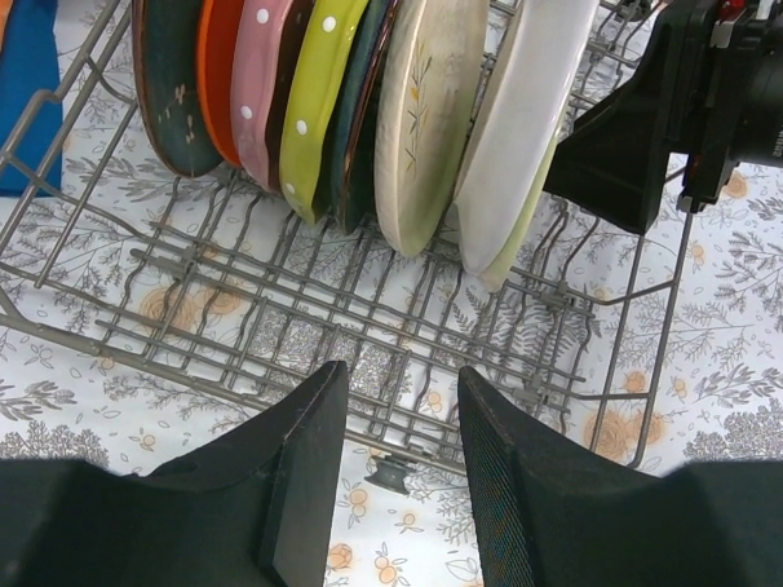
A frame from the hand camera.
Do I correct left or right to get aligned with the rack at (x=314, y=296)? Reply in plain English.
Answer:
The answer is left.
How far are the tips of the gripper jaws from the pale plate at (x=437, y=39)? Reply in plain English.
Answer:
23.1 cm.
If the hand keeps moving straight where it points, how far until the fingertips are level with the dark plate at (x=164, y=26)? Reply in plain English.
Answer:
The dark plate at (x=164, y=26): 18.5 cm.
Horizontally speaking, is the dark plate at (x=164, y=26) right of the tool tip? Yes or no?
Answer:
no
